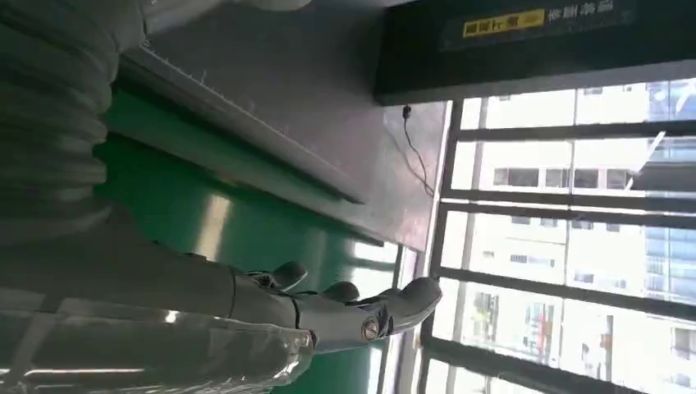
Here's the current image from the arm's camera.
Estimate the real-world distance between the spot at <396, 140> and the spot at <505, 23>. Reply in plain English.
The distance from the spot at <396, 140> to the spot at <505, 23> is 28.4 cm.

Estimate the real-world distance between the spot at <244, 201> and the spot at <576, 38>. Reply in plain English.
The distance from the spot at <244, 201> to the spot at <576, 38> is 40.4 cm.

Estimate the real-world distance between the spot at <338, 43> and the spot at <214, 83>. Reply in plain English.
The distance from the spot at <338, 43> to the spot at <214, 83> is 20.2 cm.

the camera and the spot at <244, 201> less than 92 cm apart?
yep

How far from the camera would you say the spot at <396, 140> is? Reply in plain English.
The spot at <396, 140> has a depth from the camera of 67.5 cm.

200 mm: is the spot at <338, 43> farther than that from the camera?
yep

